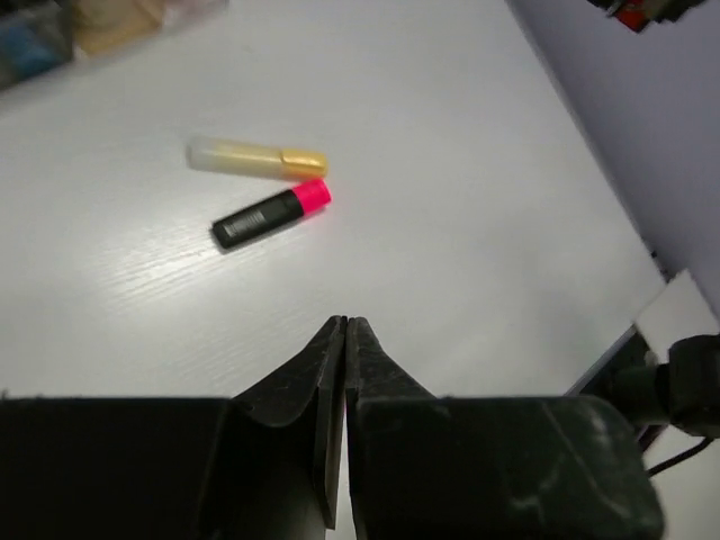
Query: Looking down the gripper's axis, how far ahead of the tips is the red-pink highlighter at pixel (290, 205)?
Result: about 19.3 cm
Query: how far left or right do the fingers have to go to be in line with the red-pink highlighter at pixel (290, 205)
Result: left: 5.3 cm
